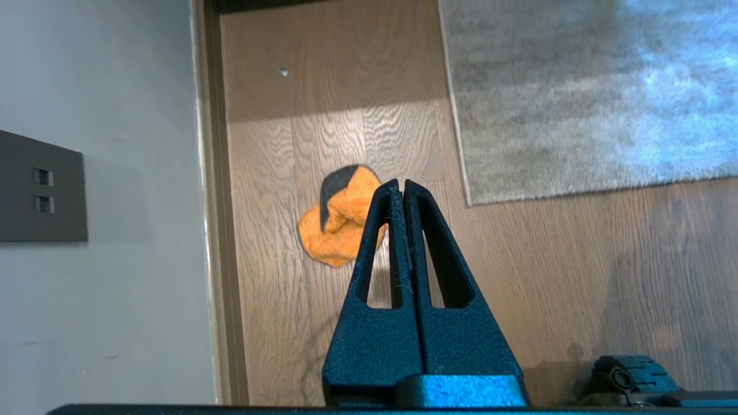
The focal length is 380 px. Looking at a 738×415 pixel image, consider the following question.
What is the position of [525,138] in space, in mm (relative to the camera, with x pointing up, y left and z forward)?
(129, -265, 633)

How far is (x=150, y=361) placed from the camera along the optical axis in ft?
1.432

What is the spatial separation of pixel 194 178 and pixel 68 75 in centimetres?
23.1

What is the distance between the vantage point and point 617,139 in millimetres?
623

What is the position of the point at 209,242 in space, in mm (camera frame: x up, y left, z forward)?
(-43, 247, 587)

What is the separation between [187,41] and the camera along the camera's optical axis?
23.41 inches

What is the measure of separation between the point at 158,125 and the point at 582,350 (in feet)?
2.363

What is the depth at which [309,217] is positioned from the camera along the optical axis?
2.117 feet

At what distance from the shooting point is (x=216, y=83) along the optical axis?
2.155 ft

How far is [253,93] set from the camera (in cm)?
67.4

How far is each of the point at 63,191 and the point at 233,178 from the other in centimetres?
33.9

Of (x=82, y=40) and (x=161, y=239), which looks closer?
(x=82, y=40)

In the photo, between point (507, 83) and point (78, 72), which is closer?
point (78, 72)

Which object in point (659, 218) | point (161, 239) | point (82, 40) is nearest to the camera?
point (82, 40)

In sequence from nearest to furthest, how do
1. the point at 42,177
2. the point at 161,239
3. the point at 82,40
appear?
1. the point at 42,177
2. the point at 82,40
3. the point at 161,239

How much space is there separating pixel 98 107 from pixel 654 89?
2.634ft

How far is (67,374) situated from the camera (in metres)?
0.323

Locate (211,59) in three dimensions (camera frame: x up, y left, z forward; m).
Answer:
(0.268, 0.270, 0.648)

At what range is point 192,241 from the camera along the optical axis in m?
0.547

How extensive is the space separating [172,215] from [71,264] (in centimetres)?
17.3

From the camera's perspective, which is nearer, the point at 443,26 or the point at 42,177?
the point at 42,177

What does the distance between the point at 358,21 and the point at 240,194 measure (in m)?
0.375

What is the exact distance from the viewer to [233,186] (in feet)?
2.174
